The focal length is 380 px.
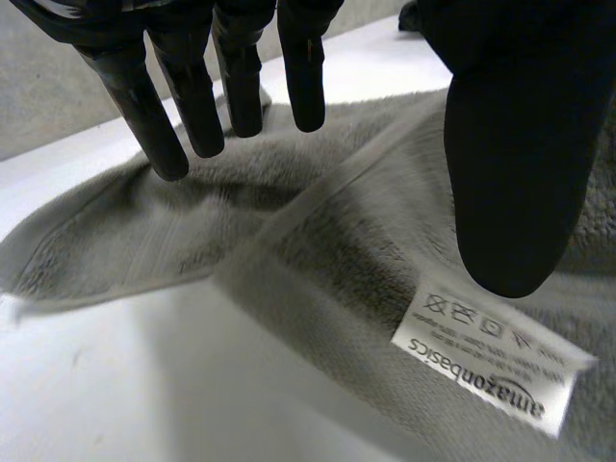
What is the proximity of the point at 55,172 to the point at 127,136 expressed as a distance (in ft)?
0.324

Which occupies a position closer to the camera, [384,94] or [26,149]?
[384,94]

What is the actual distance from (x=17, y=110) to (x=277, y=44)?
1.460 feet

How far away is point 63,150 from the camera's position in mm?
501

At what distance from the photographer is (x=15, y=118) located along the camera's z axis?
1.739 feet

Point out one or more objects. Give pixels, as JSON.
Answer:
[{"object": "white label", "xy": [491, 370]}]

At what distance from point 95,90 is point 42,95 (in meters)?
0.070

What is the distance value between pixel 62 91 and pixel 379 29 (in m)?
0.565

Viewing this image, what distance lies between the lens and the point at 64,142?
539mm

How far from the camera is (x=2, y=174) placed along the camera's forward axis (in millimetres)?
473

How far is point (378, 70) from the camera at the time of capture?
45.5cm

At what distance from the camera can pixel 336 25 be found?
2.589ft

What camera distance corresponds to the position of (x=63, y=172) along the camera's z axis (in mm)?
410

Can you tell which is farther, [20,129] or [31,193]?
[20,129]

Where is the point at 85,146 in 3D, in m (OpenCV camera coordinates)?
(-0.293, -0.115, 0.490)

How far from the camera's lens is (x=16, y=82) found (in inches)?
20.37

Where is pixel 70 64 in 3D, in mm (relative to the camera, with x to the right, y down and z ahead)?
(-347, -248, 545)
